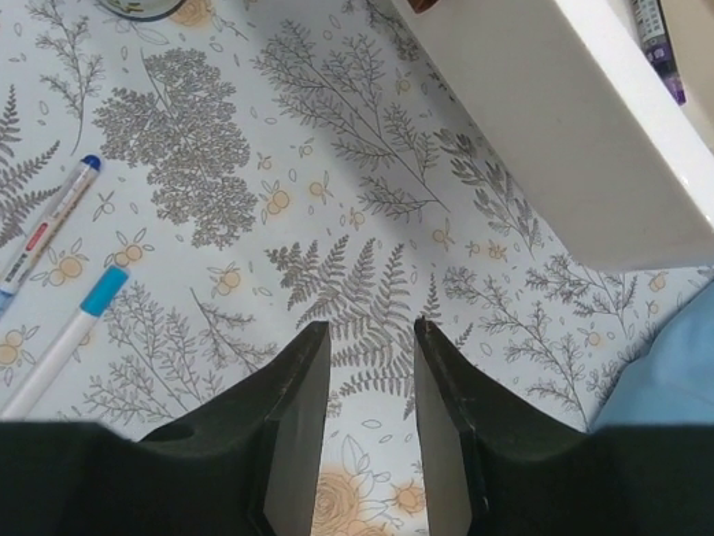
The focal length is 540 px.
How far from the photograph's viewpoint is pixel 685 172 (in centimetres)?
14.3

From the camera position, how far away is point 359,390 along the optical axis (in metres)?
0.35

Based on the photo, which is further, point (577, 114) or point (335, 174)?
point (335, 174)

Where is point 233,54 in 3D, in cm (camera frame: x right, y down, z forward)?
(-8.1, -14.1, 35.4)

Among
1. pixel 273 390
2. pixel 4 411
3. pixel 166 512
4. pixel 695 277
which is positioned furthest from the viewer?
pixel 695 277

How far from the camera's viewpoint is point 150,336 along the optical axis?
0.33m

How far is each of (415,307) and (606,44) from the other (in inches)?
9.27

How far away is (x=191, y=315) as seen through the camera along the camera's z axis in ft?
1.10

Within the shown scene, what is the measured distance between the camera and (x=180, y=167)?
0.34 m

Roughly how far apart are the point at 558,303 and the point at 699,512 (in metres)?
0.37

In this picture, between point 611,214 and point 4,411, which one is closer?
point 611,214

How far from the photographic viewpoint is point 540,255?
1.234ft

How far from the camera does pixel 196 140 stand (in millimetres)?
346

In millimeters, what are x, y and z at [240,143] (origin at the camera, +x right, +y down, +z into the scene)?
(-75, -81, 350)

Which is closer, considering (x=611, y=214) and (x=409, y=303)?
(x=611, y=214)

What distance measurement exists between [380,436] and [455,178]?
0.18 meters

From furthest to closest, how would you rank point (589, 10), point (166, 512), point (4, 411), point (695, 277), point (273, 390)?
1. point (695, 277)
2. point (4, 411)
3. point (589, 10)
4. point (273, 390)
5. point (166, 512)

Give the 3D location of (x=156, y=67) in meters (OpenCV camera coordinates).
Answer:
(-0.128, -0.128, 0.346)

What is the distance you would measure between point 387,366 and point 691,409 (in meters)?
0.20

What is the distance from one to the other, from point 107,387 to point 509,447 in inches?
12.32

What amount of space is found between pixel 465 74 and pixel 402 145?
171 millimetres

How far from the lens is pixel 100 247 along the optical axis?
0.33m

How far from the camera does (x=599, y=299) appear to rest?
0.38 m
